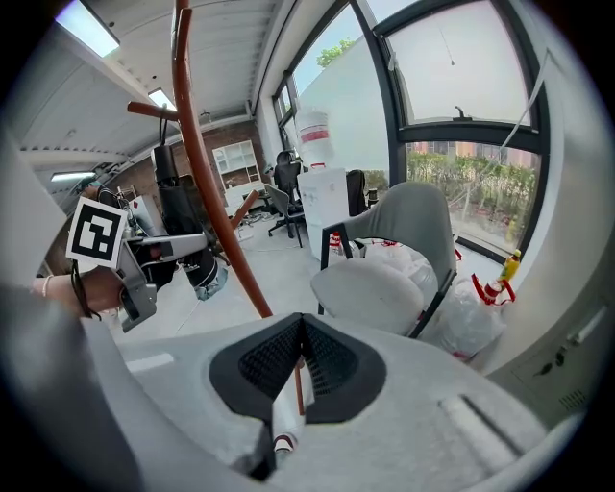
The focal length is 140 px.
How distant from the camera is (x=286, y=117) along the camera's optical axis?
83.17 inches

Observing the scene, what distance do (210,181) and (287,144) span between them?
3.138 m

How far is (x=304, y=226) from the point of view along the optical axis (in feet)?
7.382

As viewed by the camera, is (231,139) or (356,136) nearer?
(356,136)

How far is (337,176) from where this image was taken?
1.014 m

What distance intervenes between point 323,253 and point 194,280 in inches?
21.45

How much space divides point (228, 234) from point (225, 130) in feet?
13.994

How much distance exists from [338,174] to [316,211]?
1.092ft

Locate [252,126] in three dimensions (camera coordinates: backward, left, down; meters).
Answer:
(-3.045, 1.370, -3.002)

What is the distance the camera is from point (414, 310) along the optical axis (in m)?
0.387

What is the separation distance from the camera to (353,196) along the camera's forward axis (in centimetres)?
128.1

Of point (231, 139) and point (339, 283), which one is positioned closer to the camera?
point (339, 283)

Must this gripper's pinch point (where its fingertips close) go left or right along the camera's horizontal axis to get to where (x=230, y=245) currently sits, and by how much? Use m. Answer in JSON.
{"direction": "left", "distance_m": 0.132}

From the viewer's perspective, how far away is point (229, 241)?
0.248 metres

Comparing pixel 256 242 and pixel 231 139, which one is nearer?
pixel 256 242

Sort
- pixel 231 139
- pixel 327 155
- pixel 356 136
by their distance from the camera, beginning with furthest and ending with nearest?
pixel 231 139
pixel 356 136
pixel 327 155

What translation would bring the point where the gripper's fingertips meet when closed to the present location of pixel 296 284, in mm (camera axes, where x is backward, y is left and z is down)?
(-1133, 70, 322)

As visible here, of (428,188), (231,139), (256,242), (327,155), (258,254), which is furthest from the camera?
(231,139)

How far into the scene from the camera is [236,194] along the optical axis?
3.247m

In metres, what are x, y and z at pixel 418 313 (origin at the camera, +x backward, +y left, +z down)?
(-0.383, -0.378, 0.240)

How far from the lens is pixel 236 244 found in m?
0.264

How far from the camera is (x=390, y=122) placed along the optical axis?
74.5cm

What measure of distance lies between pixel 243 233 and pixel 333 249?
215.6 cm

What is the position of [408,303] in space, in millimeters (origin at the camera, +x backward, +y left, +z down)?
(-415, -357, 210)

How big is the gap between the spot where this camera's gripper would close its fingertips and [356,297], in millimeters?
467

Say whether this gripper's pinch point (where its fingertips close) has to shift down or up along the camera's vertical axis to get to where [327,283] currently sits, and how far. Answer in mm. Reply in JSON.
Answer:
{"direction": "down", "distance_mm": 126}

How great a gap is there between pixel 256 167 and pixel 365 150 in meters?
3.150
